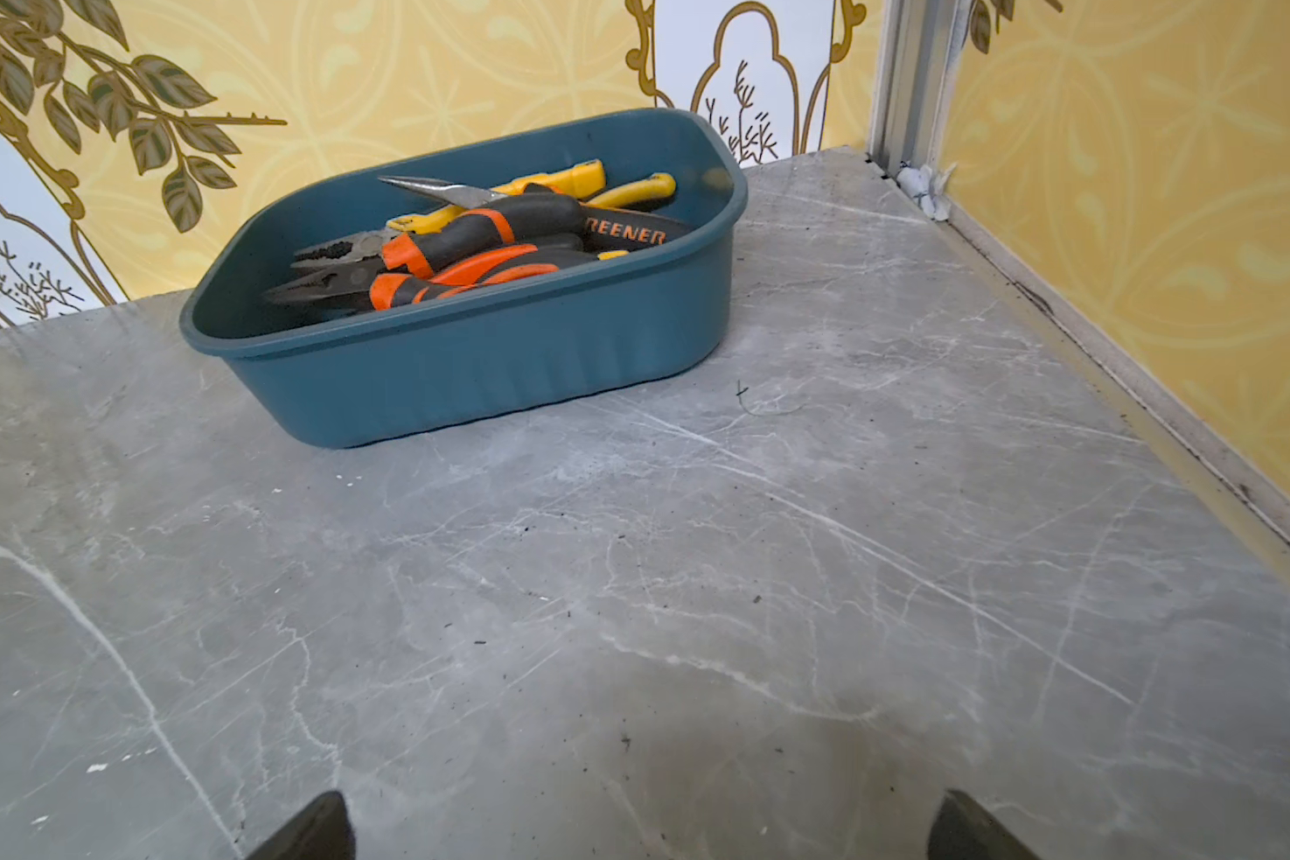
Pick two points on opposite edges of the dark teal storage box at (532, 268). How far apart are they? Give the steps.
True span ~ 21.9 cm
Edges: (192, 345), (733, 224)
Span in pixels = sqrt((733 - 192)**2 + (345 - 224)**2) = 554 px
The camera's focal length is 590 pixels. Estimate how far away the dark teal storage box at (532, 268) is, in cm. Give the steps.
Distance from the camera = focal length * true span / span in pixels = 590 * 21.9 / 554 = 23.3 cm
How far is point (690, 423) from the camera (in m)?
0.262
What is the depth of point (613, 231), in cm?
28.3
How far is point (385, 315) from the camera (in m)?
0.229
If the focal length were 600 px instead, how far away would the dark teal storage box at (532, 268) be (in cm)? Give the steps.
Distance from the camera = focal length * true span / span in pixels = 600 * 21.9 / 554 = 23.7 cm
